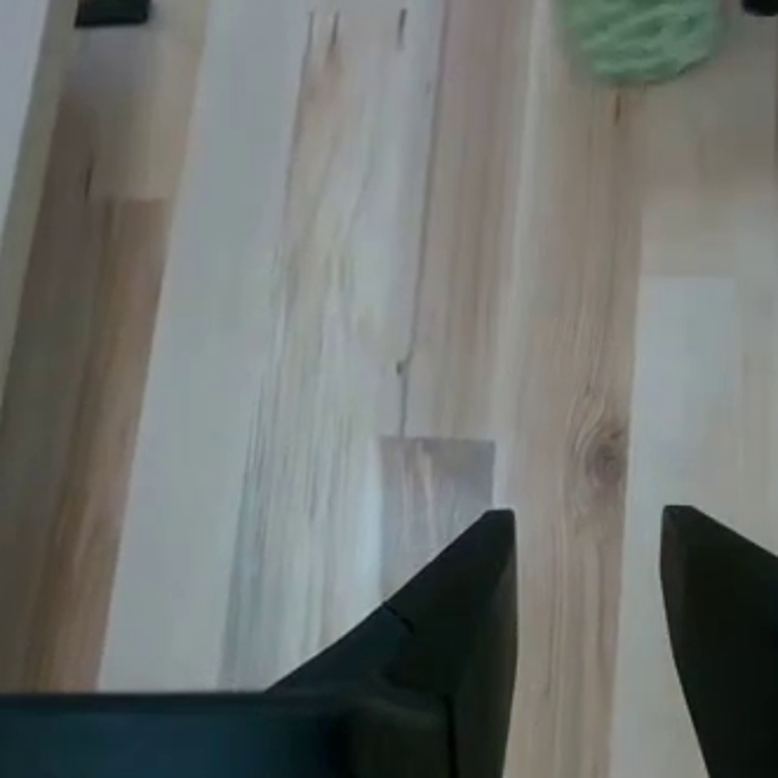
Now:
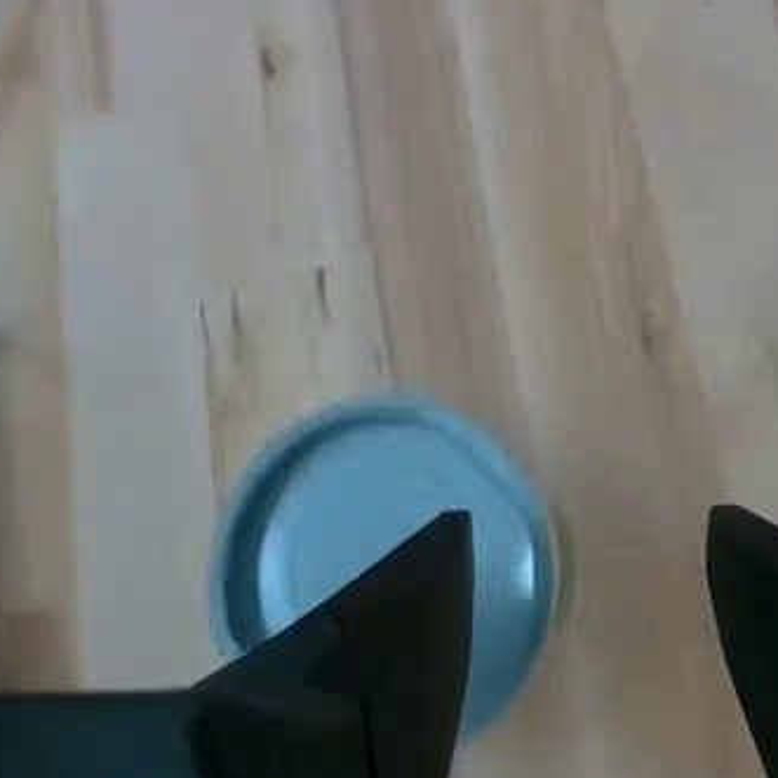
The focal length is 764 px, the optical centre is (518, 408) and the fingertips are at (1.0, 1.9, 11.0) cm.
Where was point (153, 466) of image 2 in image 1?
[252, 125]
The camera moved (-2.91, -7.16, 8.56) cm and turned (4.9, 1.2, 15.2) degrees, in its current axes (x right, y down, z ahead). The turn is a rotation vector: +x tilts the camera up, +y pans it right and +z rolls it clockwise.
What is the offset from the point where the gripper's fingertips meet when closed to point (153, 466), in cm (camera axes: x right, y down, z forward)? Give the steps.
In image 1: (252, 125)
Lens distortion: small
Corrected for the turn = (252, 125) rotated by (-4.9, -1.2, -15.2) degrees = (185, 274)
Parallax in y = 274 - 466 = -192 px
Pixels from centre = 274 - 408 = -134 px
Depth = (focal length × move down - pixels from centre × move ahead) / parallax = (764 × (-7.16) - (-134) × 8.56) / (-192) = (-5470.24 - (-1147.04)) / (-192) = -4323.2 / (-192) = 22.5 cm
Right of the camera = (x - centre x) × depth / focal length = (153 - 518) × 22.5 / 764 = -10.7 cm
Down from the camera = (y - centre y) × depth / focal length = (466 - 408) × 22.5 / 764 = 1.7 cm
From the fingertips = (right, down, depth) - fingertips = (-10.7, 1.7, 22.5) - (1.0, 1.9, 11.0) = (-11.7, -0.2, 11.5) cm
Is that point where the fingertips would close? no
